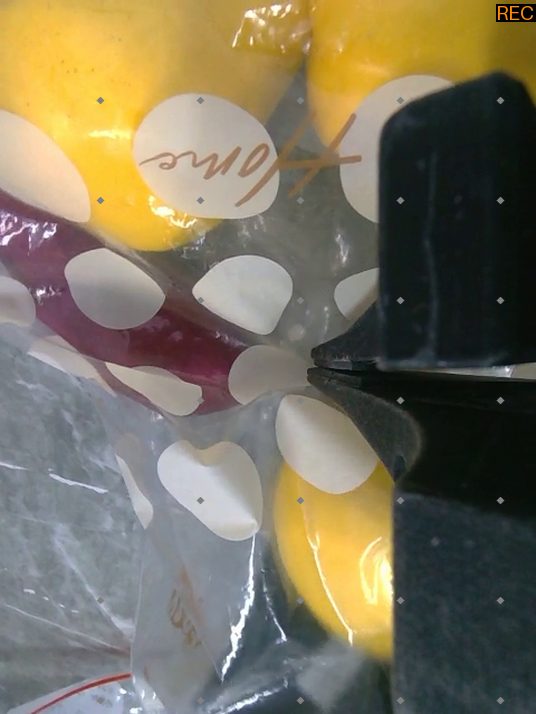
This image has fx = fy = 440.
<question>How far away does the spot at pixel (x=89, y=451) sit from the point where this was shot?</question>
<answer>0.216 m.</answer>
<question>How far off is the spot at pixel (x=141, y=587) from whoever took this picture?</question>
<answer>0.259 m.</answer>
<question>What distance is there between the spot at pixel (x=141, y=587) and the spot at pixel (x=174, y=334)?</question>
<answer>0.188 m.</answer>
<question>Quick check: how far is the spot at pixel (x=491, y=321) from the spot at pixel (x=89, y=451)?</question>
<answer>0.217 m.</answer>
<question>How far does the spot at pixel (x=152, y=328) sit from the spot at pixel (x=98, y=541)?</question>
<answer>0.161 m.</answer>
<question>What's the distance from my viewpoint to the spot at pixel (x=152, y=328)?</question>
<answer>0.149 m.</answer>
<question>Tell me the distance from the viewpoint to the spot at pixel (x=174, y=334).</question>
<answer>0.149 m.</answer>
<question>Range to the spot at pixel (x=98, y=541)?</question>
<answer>0.245 m.</answer>
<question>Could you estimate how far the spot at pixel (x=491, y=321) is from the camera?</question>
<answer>0.033 m.</answer>
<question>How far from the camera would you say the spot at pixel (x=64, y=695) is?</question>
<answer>0.316 m.</answer>
